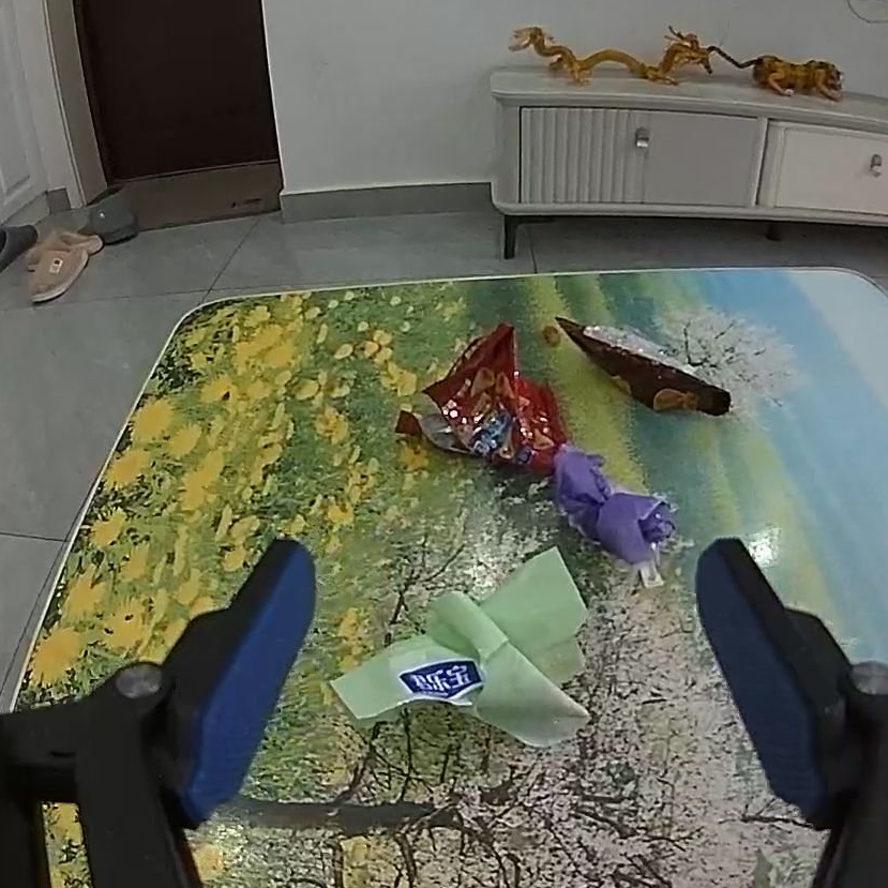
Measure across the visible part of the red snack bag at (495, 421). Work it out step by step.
True size ~ 7.3 cm
Endpoints: (448, 371), (542, 472)
Apparent size = sqrt((542 - 448)**2 + (472 - 371)**2) = 138 px
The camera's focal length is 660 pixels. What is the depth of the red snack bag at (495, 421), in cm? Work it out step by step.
Distance = focal length * true size / apparent size = 660 * 7.3 / 138 = 34.9 cm
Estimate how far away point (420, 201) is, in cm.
177.4
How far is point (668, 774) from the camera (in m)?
0.208
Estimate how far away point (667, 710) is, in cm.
23.1
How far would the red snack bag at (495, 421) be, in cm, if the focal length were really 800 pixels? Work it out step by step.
Distance = focal length * true size / apparent size = 800 * 7.3 / 138 = 42.3 cm
